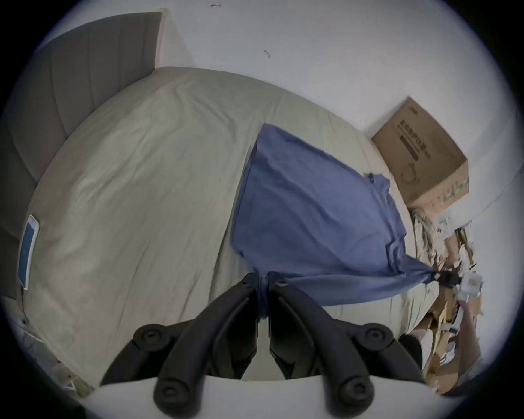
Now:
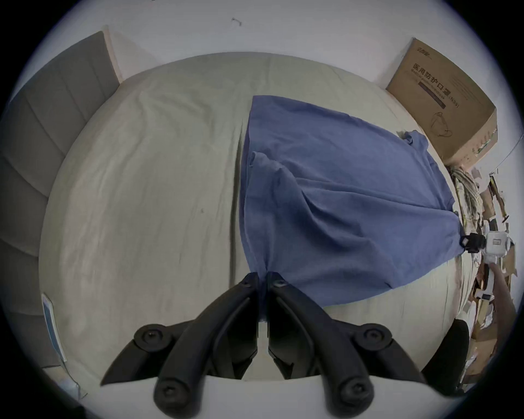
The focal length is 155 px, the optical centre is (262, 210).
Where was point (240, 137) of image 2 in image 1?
[248, 151]
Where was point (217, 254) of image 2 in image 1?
[224, 205]
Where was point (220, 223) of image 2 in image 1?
[230, 189]
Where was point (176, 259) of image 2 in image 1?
[197, 202]
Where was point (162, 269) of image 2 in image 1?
[184, 206]
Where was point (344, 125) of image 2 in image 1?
[318, 157]
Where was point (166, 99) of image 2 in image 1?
[200, 101]
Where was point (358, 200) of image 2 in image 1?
[313, 200]
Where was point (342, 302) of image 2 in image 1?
[296, 256]
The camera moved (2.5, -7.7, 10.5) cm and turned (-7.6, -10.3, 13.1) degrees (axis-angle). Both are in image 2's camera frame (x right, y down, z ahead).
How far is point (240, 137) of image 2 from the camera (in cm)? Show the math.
Same point in image 1: (248, 151)
Lens distortion: too large to triangulate
Estimated depth ≈ 20.9 cm
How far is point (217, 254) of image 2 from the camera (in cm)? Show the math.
Same point in image 1: (224, 205)
Lens distortion: small
Corrected for the turn = (224, 205) rotated by (7.6, 10.3, -13.1) degrees = (250, 190)
Parallax in y = 190 − 254 = -64 px
Pixels from centre = 190 − 210 = -20 px
Depth = (focal length × move down − pixels from centre × move ahead) ÷ parallax = (155 × (-7.7) − (-20) × 10.5) ÷ (-64) = (-1193.5 − (-210)) ÷ (-64) = -983.5 ÷ (-64) = 15.4 cm
